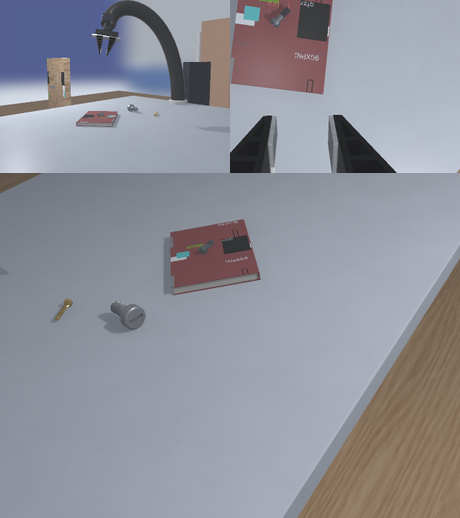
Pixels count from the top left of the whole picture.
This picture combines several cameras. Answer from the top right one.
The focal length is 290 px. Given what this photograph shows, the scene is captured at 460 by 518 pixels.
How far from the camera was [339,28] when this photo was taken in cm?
39.0

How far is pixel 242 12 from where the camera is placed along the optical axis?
1.116ft

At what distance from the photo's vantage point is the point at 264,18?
0.348 metres

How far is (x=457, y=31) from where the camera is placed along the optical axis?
44.2 centimetres

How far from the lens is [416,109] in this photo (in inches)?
16.35
